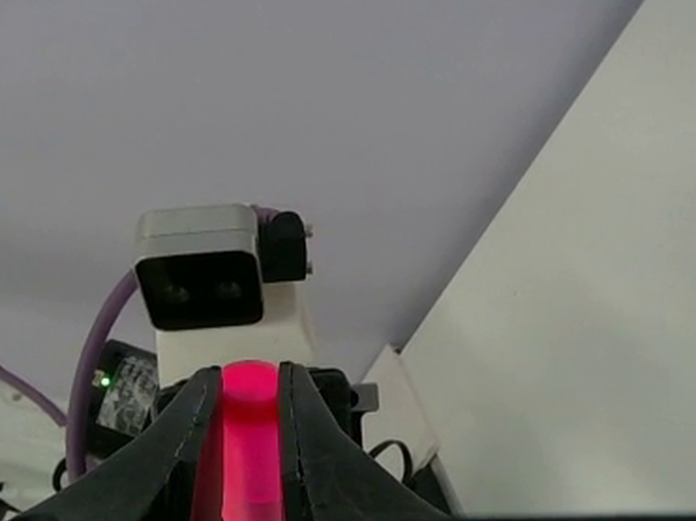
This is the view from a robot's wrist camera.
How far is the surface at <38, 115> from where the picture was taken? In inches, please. Looks like 24.7in.
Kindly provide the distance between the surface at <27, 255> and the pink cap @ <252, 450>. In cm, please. ~59.7cm
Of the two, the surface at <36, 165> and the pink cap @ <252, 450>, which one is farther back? the surface at <36, 165>
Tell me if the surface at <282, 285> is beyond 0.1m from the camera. yes
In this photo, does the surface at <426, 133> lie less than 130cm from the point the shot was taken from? yes
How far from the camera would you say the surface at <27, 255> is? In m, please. 0.674m.
